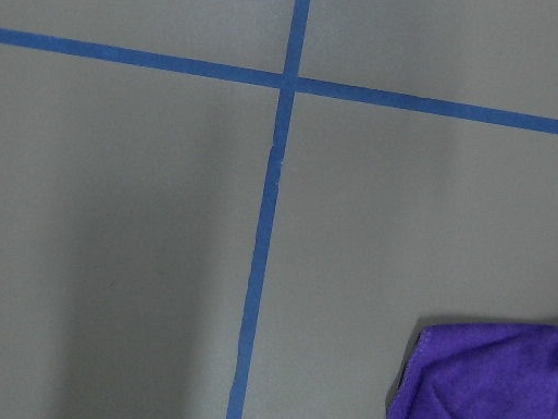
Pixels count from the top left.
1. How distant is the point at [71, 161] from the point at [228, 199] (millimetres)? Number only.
107
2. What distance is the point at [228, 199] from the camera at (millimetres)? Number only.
334
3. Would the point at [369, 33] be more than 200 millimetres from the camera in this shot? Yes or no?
yes
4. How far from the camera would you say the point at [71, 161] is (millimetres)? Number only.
332
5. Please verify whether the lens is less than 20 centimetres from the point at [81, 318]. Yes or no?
no
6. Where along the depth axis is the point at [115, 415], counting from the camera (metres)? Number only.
0.334
